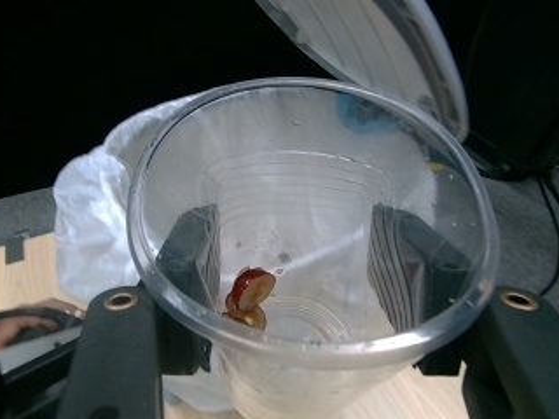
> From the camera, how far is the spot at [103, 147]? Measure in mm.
The spot at [103, 147] sits about 252 mm away.
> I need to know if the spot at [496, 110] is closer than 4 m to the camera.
Yes.
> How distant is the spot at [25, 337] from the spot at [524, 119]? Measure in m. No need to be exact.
Looks like 1.66 m.
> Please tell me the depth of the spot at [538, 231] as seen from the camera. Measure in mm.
About 1402 mm from the camera.
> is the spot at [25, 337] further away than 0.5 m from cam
No.
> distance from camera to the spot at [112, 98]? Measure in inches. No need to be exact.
About 39 in from the camera.
